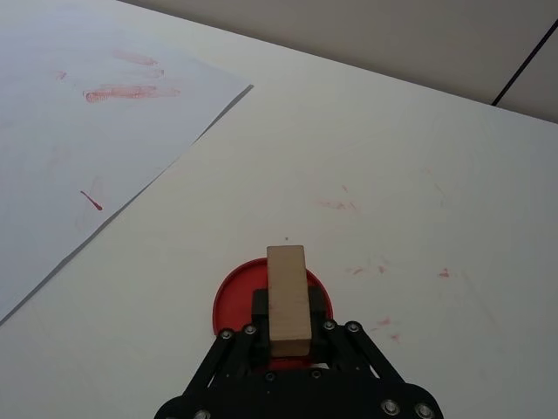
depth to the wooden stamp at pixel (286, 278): 164 mm
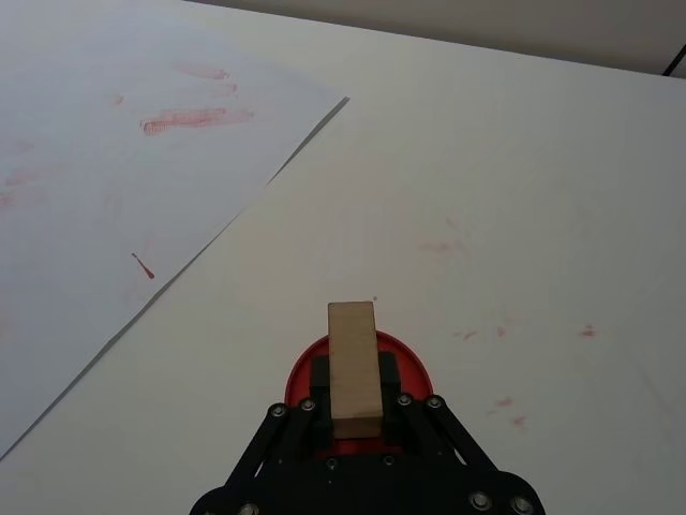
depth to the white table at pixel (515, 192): 253 mm
